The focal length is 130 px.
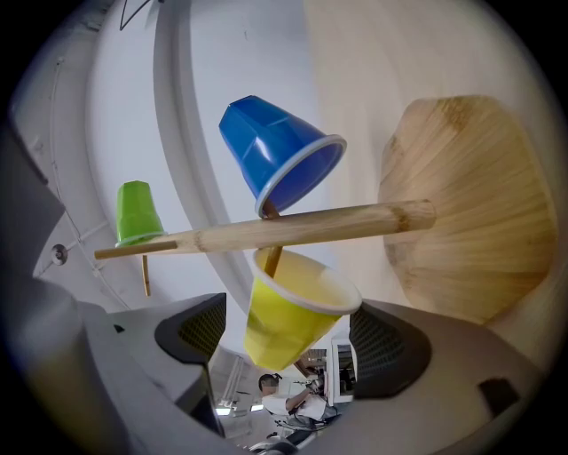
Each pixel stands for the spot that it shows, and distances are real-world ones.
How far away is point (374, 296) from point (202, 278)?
1070 millimetres

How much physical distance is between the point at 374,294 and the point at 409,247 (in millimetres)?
145

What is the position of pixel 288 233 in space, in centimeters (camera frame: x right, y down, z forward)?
(0.2, 0.3, 7.8)

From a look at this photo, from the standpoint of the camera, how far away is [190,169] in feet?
2.084

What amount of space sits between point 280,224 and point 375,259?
19.2 cm

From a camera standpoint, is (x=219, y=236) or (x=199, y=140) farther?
(x=199, y=140)

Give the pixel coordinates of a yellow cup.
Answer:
[293, 315]

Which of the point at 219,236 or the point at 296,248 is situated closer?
the point at 219,236

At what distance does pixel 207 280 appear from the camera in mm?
882

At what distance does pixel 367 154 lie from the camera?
163mm

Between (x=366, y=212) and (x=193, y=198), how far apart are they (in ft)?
2.758

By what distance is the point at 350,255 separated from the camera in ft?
1.204

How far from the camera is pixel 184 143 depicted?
56.6 cm

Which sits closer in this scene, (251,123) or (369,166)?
(251,123)

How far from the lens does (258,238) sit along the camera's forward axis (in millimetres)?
82

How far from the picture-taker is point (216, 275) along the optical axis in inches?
32.28

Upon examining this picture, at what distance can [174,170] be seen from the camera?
0.533 metres

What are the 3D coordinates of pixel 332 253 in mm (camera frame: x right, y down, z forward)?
(287, 152, 791)
